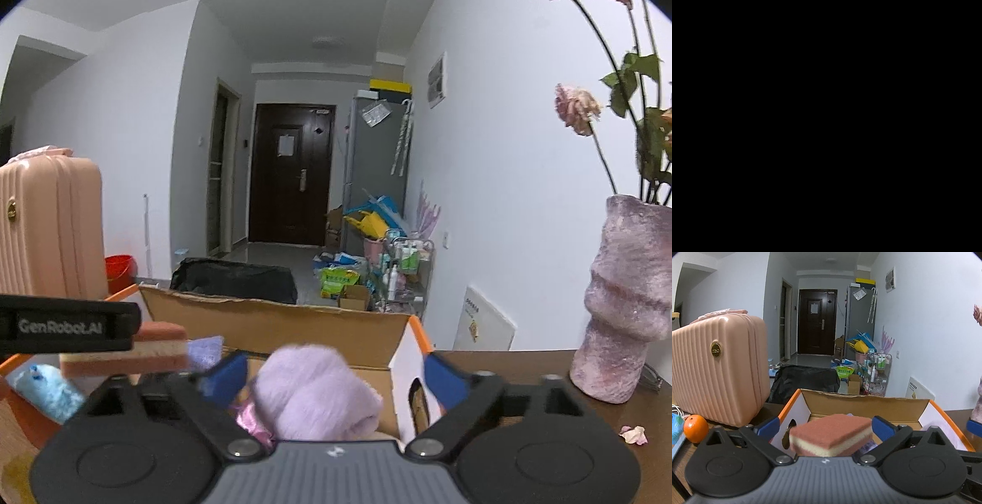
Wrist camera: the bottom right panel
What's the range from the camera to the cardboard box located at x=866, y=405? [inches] 12.4 in
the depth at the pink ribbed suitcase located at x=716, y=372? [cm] 20.4 cm
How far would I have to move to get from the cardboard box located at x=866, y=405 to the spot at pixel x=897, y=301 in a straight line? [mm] 1722 mm
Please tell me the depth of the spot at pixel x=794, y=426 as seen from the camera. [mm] 250 mm
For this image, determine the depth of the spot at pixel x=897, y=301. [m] 1.443 m
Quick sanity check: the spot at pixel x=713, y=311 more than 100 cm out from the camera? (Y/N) Y
